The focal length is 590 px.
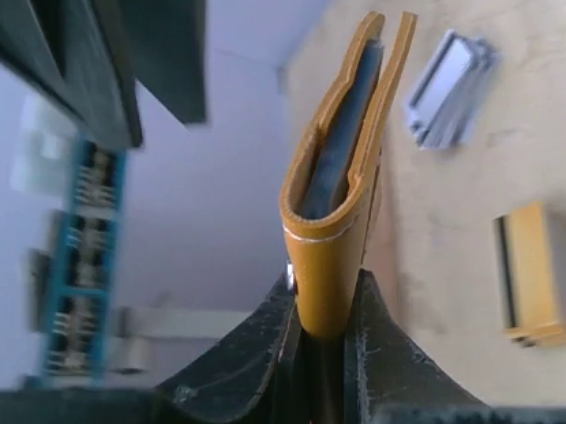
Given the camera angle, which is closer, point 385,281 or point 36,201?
point 385,281

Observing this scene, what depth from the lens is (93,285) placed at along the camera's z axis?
0.476 m

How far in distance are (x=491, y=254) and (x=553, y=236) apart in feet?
0.308

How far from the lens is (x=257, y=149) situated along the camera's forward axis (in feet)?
3.291

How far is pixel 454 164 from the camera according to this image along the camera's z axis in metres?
0.547

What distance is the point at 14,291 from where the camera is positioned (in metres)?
0.750

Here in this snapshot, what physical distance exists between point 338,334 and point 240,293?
30.69 inches

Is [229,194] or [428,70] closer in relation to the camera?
[428,70]

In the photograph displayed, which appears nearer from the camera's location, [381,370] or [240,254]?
[381,370]

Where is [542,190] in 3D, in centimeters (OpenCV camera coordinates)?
(20.4, -1.7, 43.8)

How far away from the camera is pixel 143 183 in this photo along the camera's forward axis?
895 millimetres

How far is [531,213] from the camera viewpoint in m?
0.405

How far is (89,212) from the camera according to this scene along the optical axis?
49.7 cm

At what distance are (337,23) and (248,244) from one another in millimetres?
361

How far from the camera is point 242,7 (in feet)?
3.189

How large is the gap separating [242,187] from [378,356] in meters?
0.872

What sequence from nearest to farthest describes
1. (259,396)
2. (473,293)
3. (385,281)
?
1. (259,396)
2. (473,293)
3. (385,281)

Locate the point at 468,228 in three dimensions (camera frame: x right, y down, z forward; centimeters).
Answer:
(16.8, 1.5, 51.6)

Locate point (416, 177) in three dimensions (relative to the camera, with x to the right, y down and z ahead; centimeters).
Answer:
(14.1, -3.6, 60.5)

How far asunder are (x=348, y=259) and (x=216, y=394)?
0.107 feet

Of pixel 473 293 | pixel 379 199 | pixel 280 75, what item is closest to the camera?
pixel 473 293

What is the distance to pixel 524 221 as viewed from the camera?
41.0 cm

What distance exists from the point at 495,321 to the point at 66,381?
32.9 cm
